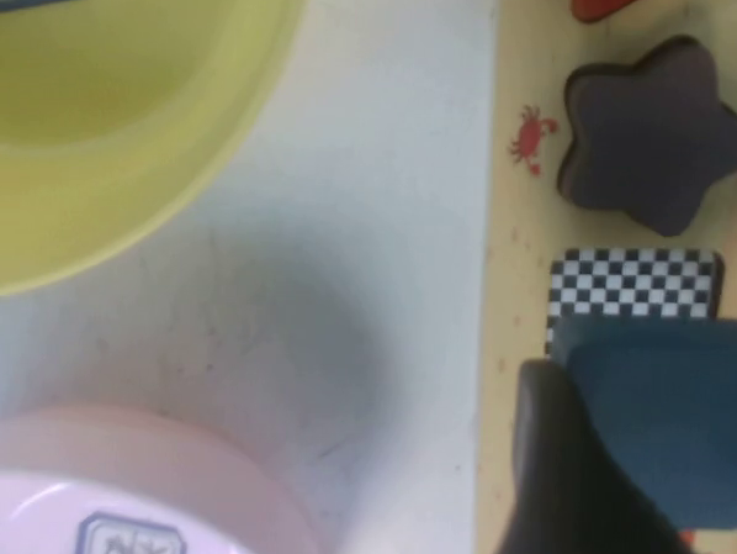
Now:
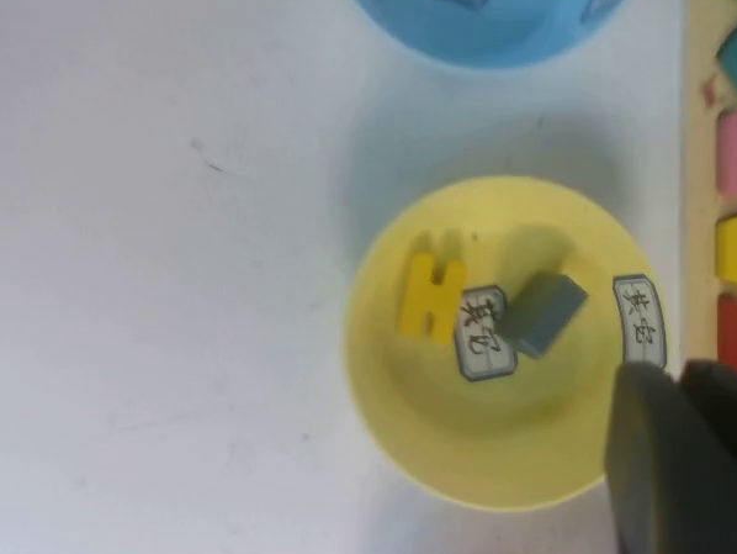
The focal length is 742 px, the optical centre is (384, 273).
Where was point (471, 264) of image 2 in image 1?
out of view
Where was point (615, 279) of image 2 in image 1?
out of view
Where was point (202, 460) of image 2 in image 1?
out of view
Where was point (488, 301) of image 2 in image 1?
out of view
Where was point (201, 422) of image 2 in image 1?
out of view
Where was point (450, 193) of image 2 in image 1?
out of view
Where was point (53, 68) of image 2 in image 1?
out of view
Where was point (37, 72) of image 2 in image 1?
out of view
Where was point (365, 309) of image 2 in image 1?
out of view
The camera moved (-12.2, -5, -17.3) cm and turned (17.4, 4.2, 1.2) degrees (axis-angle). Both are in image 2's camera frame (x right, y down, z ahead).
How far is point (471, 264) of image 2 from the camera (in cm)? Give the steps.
Same point in image 1: out of view, so can't triangulate
Estimated depth ~ 32.0 cm
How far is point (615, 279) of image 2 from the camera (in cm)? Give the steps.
Same point in image 1: out of view, so can't triangulate
Estimated depth ~ 30.2 cm
